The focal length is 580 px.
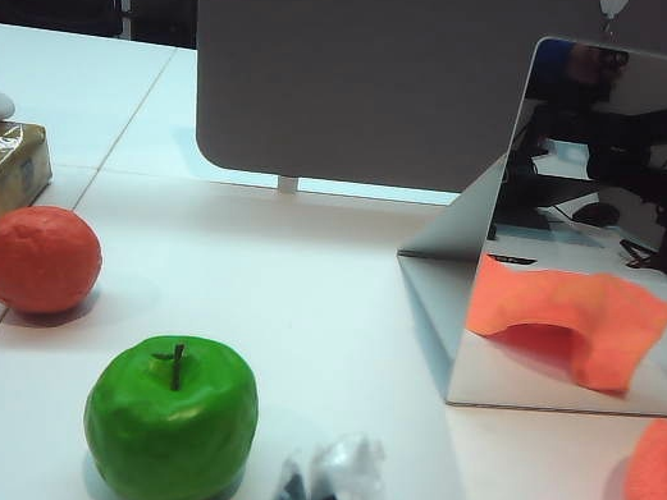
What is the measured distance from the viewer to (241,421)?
27.6cm

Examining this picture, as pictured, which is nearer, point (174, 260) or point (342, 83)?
point (174, 260)

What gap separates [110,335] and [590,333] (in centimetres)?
31.8

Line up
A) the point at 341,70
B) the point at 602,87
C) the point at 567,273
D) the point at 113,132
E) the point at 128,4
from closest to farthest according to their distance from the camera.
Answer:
the point at 602,87, the point at 567,273, the point at 341,70, the point at 113,132, the point at 128,4

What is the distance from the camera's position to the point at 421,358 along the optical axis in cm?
42.7

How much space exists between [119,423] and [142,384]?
0.020m

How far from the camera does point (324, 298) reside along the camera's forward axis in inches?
18.97

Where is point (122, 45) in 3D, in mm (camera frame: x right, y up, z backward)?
(-424, 412, -1216)

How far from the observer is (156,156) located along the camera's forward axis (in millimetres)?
709

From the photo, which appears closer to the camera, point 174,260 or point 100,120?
point 174,260

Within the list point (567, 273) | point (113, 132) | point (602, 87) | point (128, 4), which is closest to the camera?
point (602, 87)

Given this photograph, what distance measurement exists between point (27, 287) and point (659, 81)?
0.389 meters

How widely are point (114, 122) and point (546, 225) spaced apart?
0.640m

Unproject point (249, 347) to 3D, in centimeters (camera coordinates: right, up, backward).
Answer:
(-6.0, -6.9, -41.2)

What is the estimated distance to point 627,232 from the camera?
0.334 meters

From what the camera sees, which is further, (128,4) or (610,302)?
(128,4)

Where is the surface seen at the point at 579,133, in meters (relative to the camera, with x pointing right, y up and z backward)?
(0.132, 0.063, -0.309)

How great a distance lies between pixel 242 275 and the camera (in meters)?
0.497

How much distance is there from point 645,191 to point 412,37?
342 mm

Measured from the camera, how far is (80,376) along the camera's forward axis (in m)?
0.366

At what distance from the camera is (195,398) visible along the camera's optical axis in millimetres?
266

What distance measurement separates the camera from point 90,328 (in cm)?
40.8
